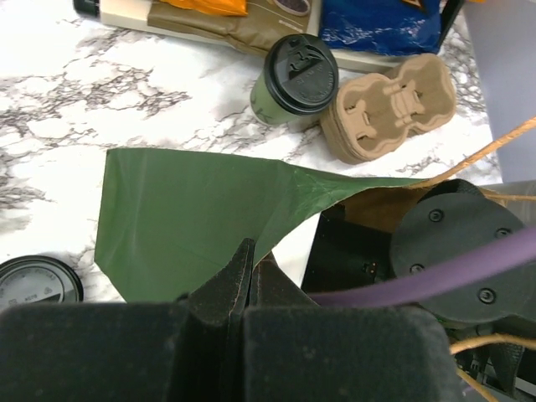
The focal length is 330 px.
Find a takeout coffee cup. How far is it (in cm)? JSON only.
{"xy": [289, 84], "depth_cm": 34.6}
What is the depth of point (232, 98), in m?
0.45
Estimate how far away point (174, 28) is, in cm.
38.7
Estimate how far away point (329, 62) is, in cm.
36.5
